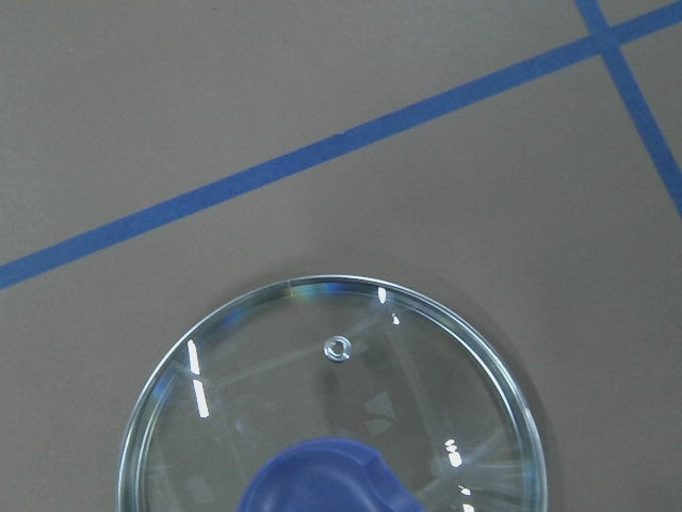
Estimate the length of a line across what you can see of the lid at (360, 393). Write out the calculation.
True size ≈ 16.6 cm
Edge pixels: (142, 393), (520, 393)
Size in the image = 520 - 142 = 378 px
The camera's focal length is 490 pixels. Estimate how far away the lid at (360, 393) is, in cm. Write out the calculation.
Distance = focal length * true size / size in the image = 490 * 16.6 / 378 = 21.5 cm
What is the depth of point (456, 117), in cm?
23.1
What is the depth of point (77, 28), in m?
0.232
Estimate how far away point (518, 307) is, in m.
0.223
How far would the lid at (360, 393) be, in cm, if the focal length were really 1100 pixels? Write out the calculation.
Distance = focal length * true size / size in the image = 1100 * 16.6 / 378 = 48.3 cm
